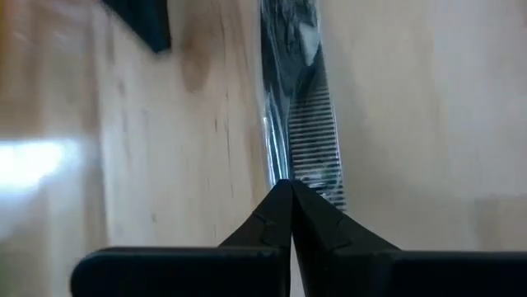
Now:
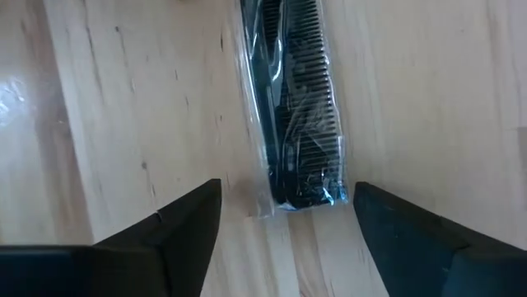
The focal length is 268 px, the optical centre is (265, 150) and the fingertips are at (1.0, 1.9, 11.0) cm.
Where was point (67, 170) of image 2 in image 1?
[98, 215]
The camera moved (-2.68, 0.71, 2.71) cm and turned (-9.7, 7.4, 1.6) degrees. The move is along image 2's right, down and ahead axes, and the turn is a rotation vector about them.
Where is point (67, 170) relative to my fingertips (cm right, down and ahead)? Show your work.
In image 1: (98, 215)
Lens distortion: small
Corrected for the turn = (98, 215) rotated by (9.7, -7.4, -1.6) degrees = (53, 178)
Parallax in x = 53 - 67 = -14 px
Pixels from centre = 53 - 265 = -212 px
Depth = (focal length * move right - pixels from centre * move ahead) / parallax = (268 * (-2.68) - (-212) * 2.71) / (-14) = (-718.24 - (-574.52)) / (-14) = -143.72 / (-14) = 10.3 cm
Right of the camera = (x - centre x) * depth / focal length = (67 - 265) * 10.3 / 268 = -7.6 cm
Down from the camera = (y - centre y) * depth / focal length = (170 - 150) * 10.3 / 268 = 0.8 cm
Offset = (right, down, depth) - fingertips = (-7.6, 0.8, 10.3) - (1.0, 1.9, 11.0) = (-8.6, -1.1, -0.7) cm
Between the fingers? no
